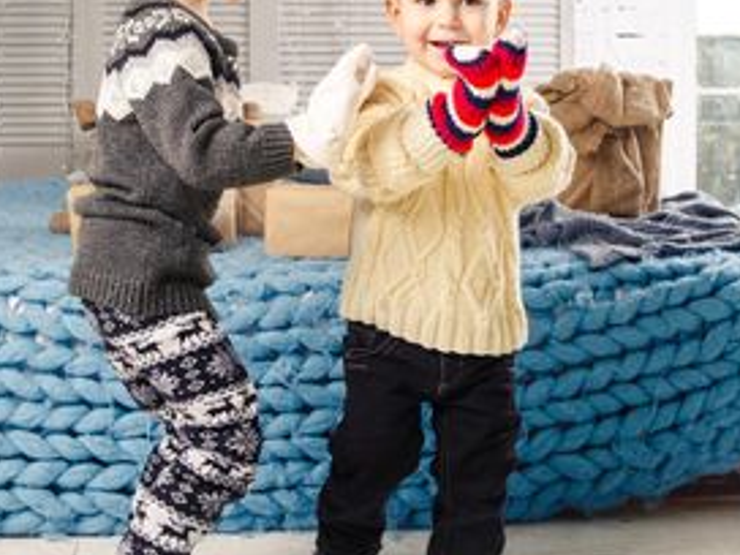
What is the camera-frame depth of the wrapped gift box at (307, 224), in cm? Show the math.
Opposite edges: (263, 220), (352, 220)
True span across the view ≈ 12.9 cm
Span in the image = 352 − 263 = 89 px
Focal length ≈ 1700 px
Distance from the camera = focal length × true span ÷ span in the image = 1700 × 12.9 ÷ 89 = 246.4 cm
